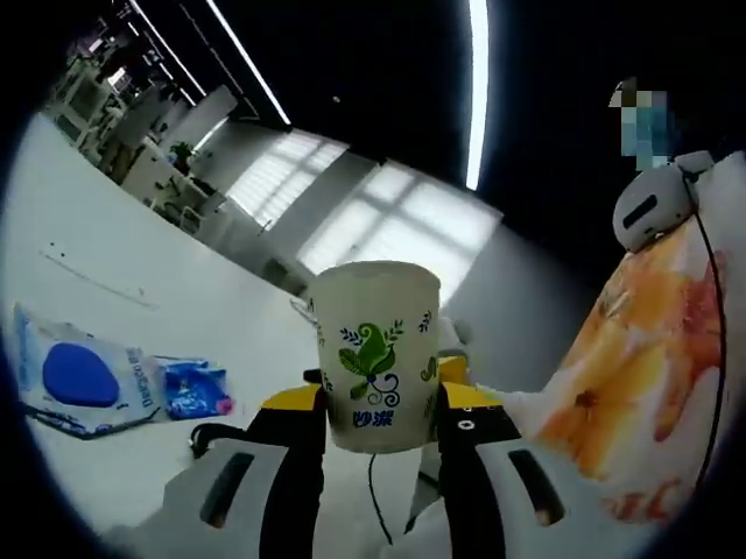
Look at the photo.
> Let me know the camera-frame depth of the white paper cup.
9.3 cm.
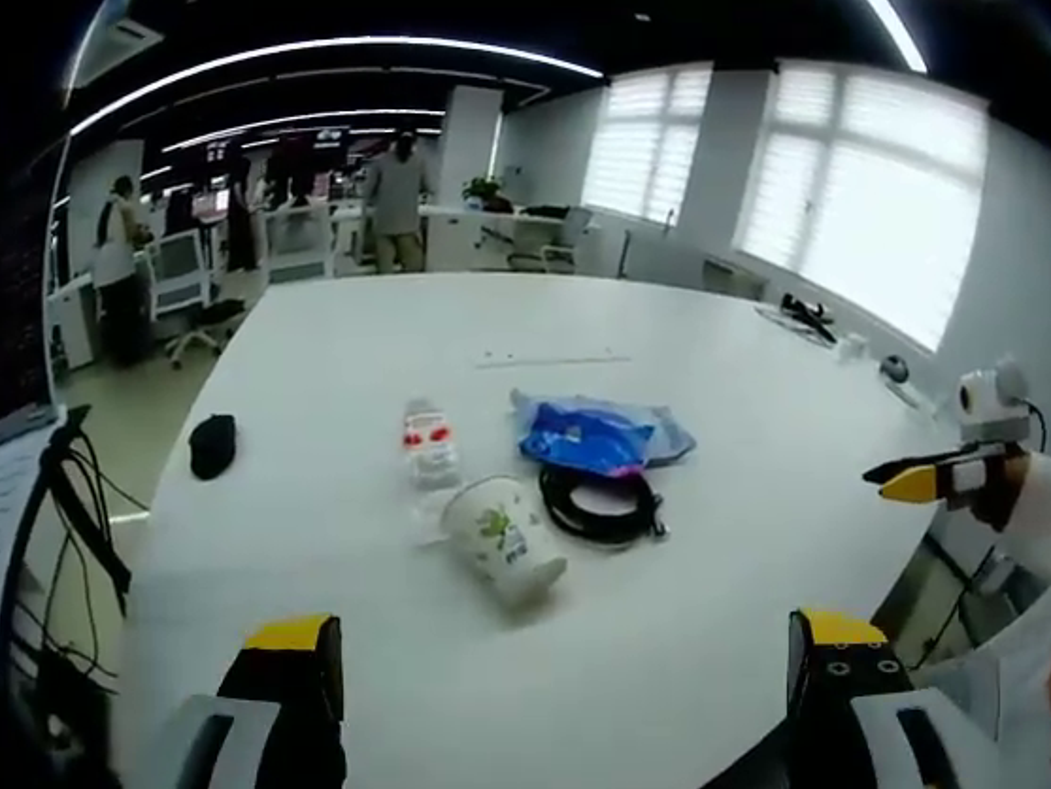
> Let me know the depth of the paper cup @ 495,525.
27.4 cm.
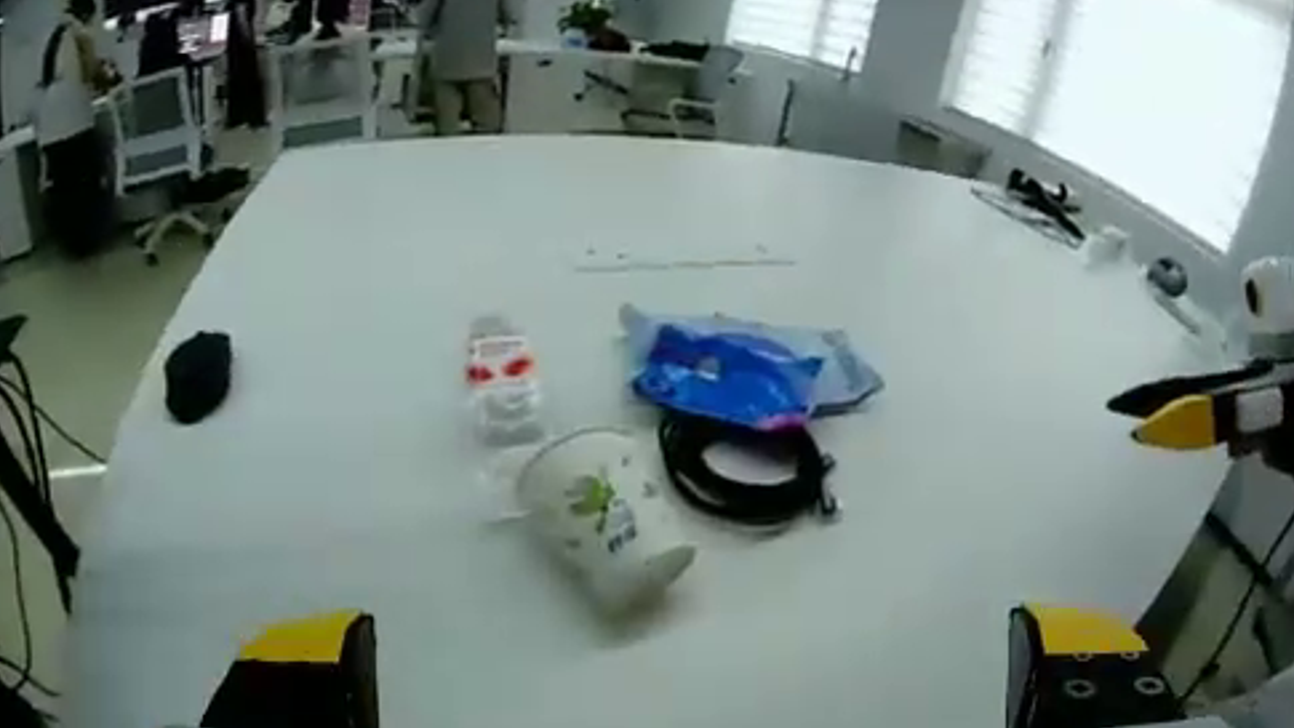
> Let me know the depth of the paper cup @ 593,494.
27.4 cm.
